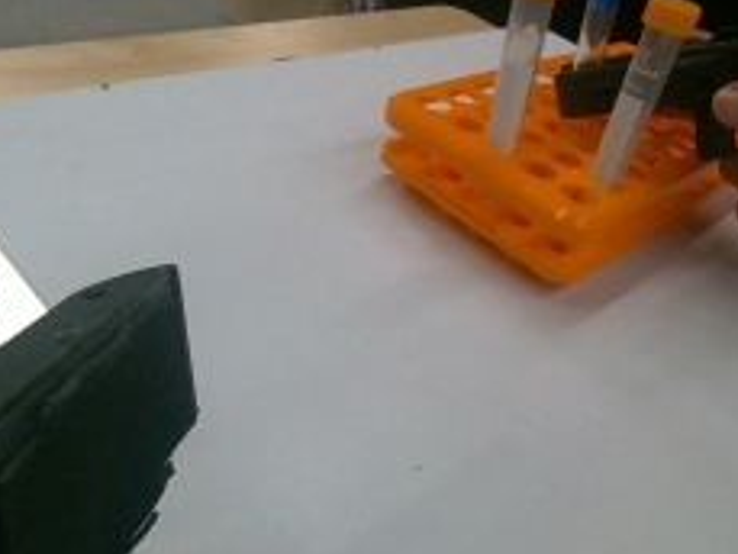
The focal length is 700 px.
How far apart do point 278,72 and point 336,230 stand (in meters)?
0.167

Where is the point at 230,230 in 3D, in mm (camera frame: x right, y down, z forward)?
(-60, -21, 321)

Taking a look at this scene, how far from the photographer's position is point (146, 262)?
0.295 meters

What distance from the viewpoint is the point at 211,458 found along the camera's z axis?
0.226 m

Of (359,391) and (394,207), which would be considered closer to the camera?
(359,391)

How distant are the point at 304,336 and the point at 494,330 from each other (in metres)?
0.080

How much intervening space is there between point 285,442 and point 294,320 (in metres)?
0.059

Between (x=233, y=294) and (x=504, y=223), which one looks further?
(x=504, y=223)

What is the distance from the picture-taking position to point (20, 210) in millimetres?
308

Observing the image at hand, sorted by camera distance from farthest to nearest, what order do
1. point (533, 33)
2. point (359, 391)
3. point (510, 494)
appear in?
point (533, 33) → point (359, 391) → point (510, 494)

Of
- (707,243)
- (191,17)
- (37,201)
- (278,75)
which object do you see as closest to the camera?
(37,201)

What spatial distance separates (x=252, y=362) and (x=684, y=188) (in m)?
0.228

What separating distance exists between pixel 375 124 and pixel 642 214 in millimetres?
173

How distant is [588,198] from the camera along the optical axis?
0.303m

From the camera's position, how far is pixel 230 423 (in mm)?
238

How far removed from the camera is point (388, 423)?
247 mm

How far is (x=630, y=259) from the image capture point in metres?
0.353

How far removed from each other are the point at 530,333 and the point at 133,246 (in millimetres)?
169

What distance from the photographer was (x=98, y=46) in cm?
48.7

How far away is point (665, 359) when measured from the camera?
0.295 metres

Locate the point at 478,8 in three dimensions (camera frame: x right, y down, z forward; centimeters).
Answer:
(23.4, -57.2, 146.8)

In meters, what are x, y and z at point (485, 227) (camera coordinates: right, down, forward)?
(0.054, -0.023, 0.322)
